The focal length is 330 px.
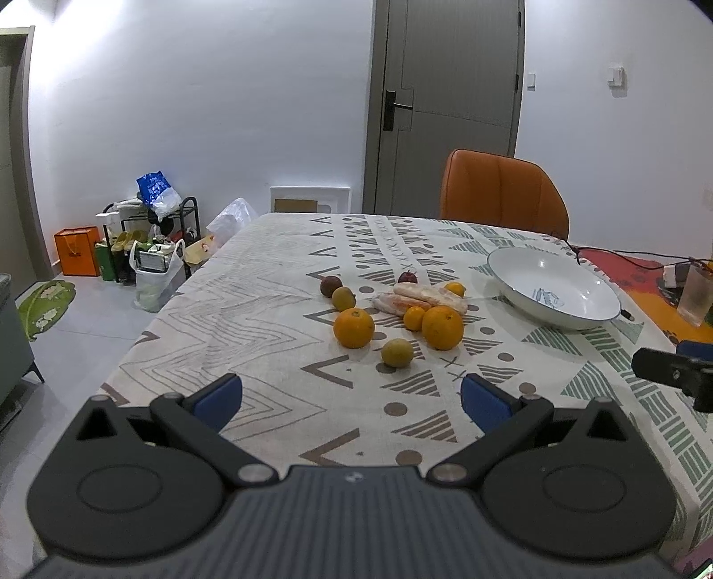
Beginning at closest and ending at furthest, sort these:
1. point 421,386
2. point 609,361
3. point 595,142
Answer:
point 421,386 → point 609,361 → point 595,142

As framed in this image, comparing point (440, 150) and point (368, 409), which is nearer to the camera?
point (368, 409)

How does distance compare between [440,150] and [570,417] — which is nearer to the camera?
[570,417]

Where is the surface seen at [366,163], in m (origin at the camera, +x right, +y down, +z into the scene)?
(0.077, -0.769, 1.791)

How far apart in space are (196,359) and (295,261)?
9.04 inches

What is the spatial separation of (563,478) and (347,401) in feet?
0.713

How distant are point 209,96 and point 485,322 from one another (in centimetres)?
194.3

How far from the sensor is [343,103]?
1614 mm

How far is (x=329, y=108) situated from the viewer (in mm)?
1626

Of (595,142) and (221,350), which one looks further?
(595,142)

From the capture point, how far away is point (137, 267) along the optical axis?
157.5cm

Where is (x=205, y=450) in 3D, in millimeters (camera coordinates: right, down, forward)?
(-34, 35, 64)

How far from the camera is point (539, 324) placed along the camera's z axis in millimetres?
367

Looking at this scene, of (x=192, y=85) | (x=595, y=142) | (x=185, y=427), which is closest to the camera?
(x=185, y=427)

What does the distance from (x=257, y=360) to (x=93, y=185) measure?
240.8 centimetres

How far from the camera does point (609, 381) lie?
274 mm

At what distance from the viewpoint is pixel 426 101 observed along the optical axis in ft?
5.278

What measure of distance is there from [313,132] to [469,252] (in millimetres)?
1488

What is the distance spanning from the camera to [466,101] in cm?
160.4

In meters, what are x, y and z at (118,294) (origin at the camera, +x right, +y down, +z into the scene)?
(-1.506, -0.020, 1.742)

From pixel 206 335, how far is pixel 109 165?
7.278ft

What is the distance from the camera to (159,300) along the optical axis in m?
1.621

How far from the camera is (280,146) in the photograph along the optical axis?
1722mm
